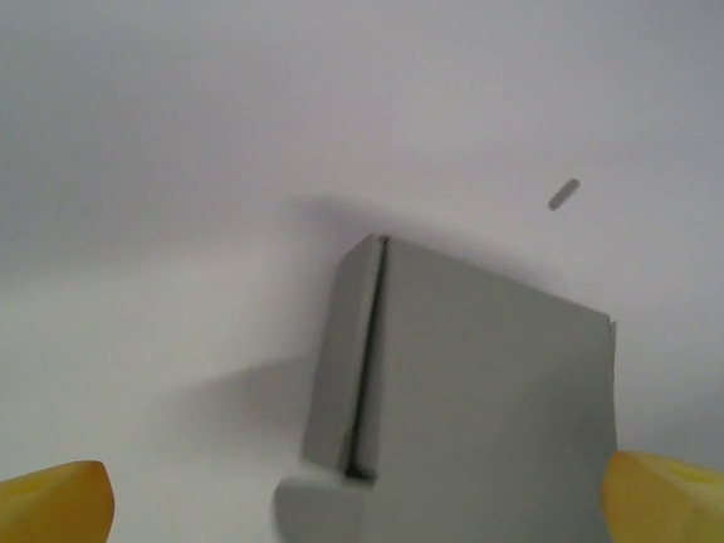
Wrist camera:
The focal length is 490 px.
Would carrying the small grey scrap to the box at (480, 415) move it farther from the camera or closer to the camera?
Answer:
closer
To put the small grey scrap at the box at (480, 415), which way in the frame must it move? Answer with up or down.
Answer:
down
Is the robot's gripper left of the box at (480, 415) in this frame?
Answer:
Yes
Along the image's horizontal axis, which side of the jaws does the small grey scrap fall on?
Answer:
right
